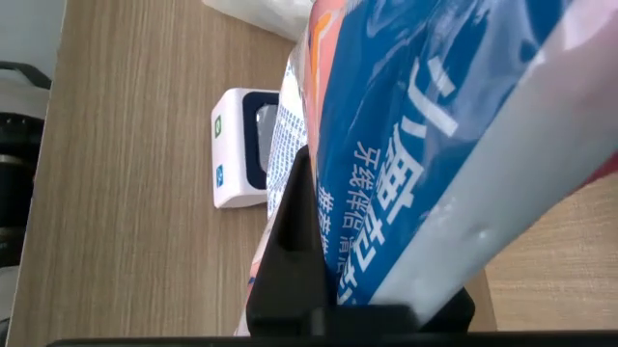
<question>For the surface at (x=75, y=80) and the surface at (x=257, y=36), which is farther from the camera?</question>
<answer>The surface at (x=257, y=36)</answer>
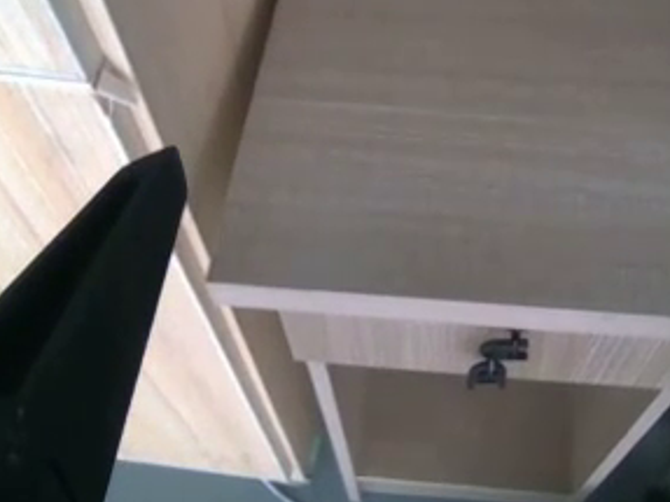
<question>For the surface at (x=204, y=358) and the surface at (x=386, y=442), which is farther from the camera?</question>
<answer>The surface at (x=386, y=442)</answer>
